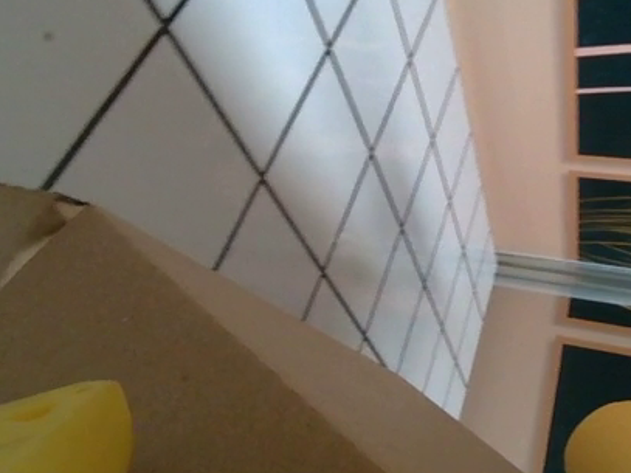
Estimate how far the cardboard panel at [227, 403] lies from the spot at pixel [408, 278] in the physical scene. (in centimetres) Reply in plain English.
Measured point to point, the spot at pixel [408, 278] and the cardboard panel at [227, 403] are 45.7 cm apart.
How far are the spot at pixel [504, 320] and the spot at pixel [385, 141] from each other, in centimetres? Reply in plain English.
The estimated distance from the spot at pixel [385, 141] to the spot at pixel [504, 320] is 56.7 cm.
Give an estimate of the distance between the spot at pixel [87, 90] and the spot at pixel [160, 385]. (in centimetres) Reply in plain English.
As the crow flies, the spot at pixel [87, 90] to the spot at pixel [160, 385] is 14.1 cm.
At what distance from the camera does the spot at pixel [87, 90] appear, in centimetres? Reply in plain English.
The distance from the camera to the spot at pixel [87, 90] comes out to 22.1 cm.
